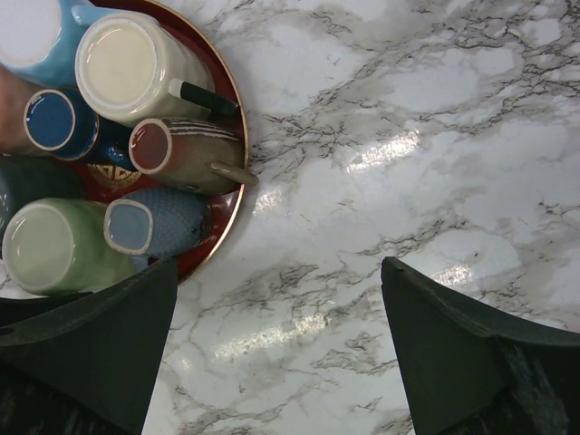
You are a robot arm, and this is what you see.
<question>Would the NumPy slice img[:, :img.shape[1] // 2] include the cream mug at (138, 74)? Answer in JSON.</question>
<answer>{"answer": "yes"}</answer>
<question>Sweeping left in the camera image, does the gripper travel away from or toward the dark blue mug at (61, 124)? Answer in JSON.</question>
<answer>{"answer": "toward"}</answer>
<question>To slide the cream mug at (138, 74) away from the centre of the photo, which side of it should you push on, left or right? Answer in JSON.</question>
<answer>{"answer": "right"}</answer>
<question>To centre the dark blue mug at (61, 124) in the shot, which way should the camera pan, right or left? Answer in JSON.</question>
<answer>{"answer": "left"}</answer>
